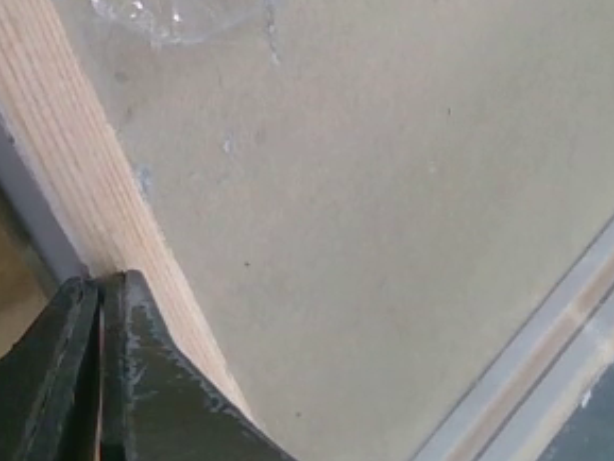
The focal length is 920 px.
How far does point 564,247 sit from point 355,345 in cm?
10.3

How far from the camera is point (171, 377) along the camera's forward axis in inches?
3.85

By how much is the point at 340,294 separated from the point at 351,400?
3.6 centimetres

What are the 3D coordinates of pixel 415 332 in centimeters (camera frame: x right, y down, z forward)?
(2.8, 2.7, 26.3)

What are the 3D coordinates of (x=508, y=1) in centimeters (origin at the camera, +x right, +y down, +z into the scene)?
(5.1, -5.9, 24.1)

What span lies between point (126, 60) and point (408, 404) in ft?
0.502

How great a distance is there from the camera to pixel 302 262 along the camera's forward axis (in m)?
0.215

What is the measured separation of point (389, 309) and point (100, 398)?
0.163 meters

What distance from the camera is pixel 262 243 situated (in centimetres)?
20.1

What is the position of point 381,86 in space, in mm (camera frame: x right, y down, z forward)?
(16, -33, 213)

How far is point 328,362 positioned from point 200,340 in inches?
2.41

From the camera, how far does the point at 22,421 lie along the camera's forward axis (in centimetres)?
8.4

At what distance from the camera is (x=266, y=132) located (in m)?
0.191

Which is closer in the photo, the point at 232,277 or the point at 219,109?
the point at 219,109

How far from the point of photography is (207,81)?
0.173 m

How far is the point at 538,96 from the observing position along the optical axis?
26.9cm

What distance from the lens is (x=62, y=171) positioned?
13.7 cm

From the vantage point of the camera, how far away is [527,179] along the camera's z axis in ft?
0.919

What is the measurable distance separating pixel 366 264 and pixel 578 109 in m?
0.097
